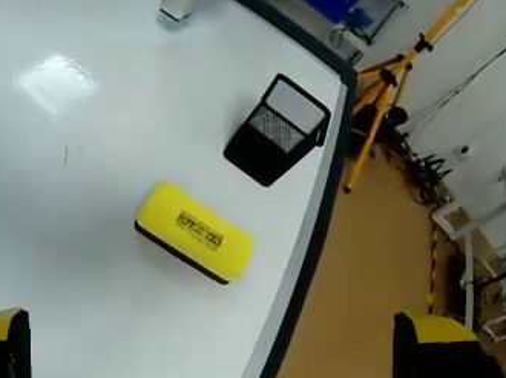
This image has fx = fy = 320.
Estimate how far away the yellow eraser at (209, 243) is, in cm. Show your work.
Actual size ≈ 11.3 cm
Opposite edges: (145, 201), (245, 267)
Size in pixels = √((245 - 145)² + (267 - 201)²) = 120 px
Distance from the camera = focal length × actual size / size in pixels = 320 × 11.3 / 120 = 30.1 cm
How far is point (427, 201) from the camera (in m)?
2.175
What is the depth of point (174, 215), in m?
0.296
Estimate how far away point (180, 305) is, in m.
0.275
